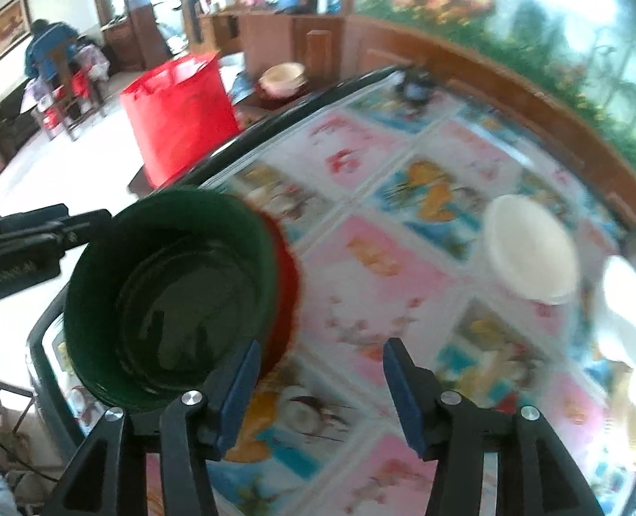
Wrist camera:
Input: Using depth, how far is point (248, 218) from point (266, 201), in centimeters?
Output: 11.0 cm.
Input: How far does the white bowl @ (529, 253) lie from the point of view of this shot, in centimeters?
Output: 26.5 cm.
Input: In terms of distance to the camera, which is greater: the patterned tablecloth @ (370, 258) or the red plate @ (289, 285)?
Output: The patterned tablecloth.
